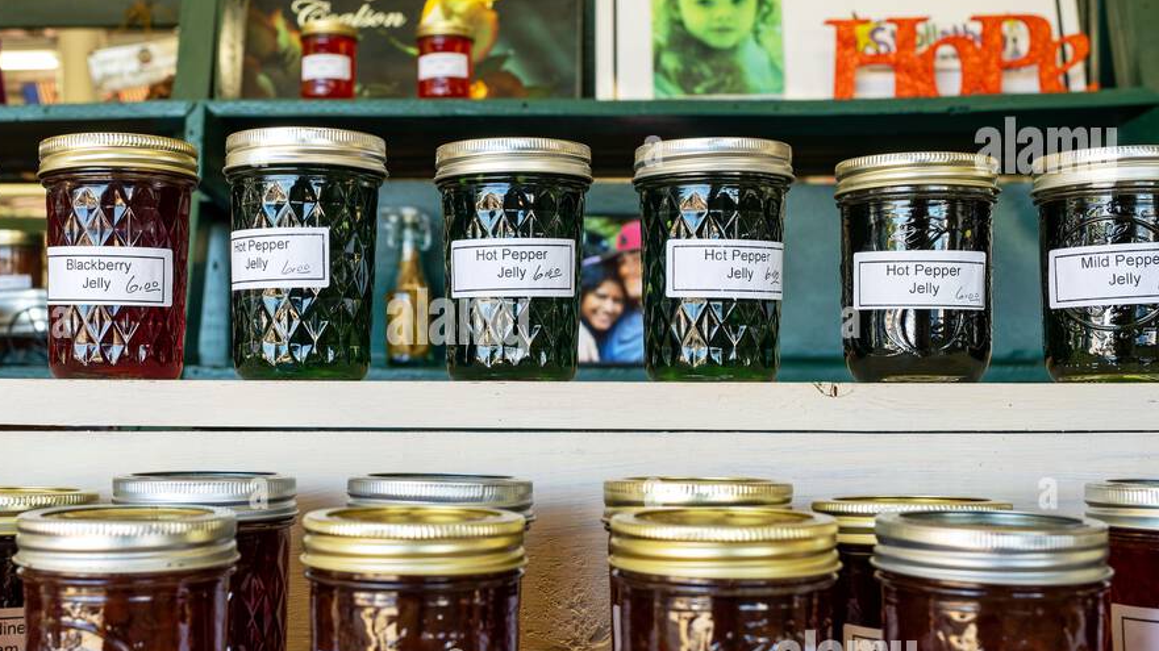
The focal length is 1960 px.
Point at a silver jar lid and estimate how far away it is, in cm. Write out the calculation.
Pixel: (126, 539)
Opposite edges: (19, 541), (236, 539)
Apparent span = √((236 − 19)² + (541 − 539)²) = 217 px
Actual span ≈ 7.1 cm
Distance from the camera = focal length × actual span / apparent span = 1960 × 7.1 / 217 = 64.1 cm
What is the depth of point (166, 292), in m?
0.777
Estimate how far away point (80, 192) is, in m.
0.769
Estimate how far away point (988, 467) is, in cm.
76.7
